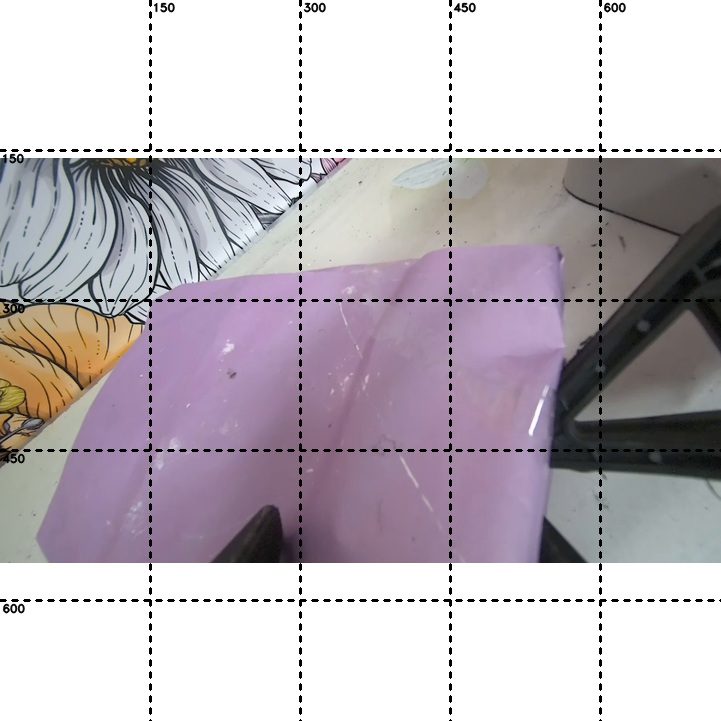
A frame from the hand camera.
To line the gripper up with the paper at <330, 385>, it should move 0.023 metres left and 0.025 metres up.
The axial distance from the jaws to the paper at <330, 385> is 0.033 metres.
